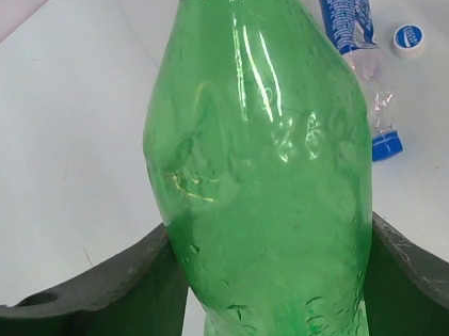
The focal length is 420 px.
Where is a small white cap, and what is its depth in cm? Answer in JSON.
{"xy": [409, 43], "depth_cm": 39.8}
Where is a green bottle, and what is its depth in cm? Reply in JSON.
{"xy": [259, 142], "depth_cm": 9.5}
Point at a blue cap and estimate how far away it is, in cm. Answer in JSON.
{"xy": [387, 146], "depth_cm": 36.7}
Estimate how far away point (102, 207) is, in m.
0.483
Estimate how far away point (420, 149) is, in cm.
38.2
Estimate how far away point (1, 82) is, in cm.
59.9
